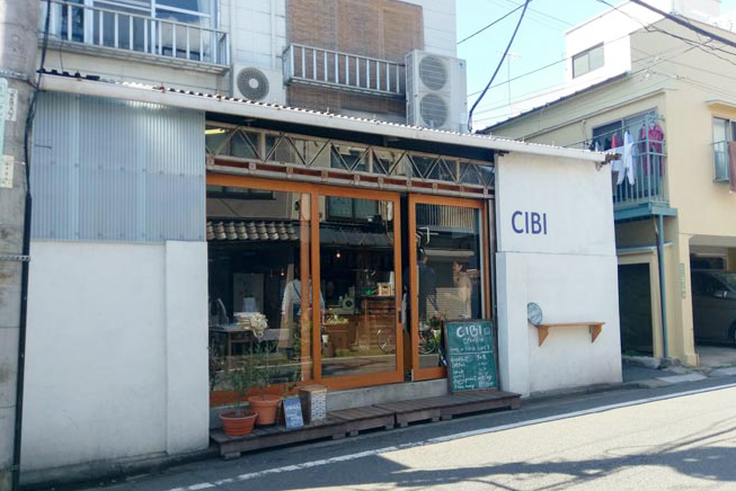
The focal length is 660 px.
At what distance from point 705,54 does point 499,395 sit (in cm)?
991

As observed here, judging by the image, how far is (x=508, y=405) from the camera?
9.27m

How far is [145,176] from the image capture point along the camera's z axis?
7234 millimetres

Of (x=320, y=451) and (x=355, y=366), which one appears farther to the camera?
(x=355, y=366)

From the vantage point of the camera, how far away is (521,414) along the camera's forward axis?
8859 mm

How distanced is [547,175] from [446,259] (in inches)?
92.5

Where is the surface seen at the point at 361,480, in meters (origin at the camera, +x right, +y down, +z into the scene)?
(-0.06, 2.12, 6.02)

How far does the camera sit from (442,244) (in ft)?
33.0

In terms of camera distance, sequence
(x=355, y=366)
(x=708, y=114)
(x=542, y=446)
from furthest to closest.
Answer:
(x=708, y=114) > (x=355, y=366) > (x=542, y=446)

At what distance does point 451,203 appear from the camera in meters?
10.1

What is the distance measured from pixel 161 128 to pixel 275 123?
4.90 feet

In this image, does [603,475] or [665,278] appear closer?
[603,475]

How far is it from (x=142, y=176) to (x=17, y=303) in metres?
2.18

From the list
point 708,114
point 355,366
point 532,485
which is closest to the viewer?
point 532,485

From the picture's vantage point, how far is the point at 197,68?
9.74 m

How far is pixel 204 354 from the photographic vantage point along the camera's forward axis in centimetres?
740

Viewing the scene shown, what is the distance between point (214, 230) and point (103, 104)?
73.6 inches

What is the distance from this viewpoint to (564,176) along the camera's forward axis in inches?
434

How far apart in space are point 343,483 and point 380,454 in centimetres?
104

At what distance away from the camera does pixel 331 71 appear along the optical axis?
10.9m

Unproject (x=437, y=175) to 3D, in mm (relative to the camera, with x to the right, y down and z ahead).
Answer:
(1052, -1062, 9953)

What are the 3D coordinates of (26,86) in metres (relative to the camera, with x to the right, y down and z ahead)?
(-2.88, -1.35, 5.59)

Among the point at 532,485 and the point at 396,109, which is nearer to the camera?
the point at 532,485
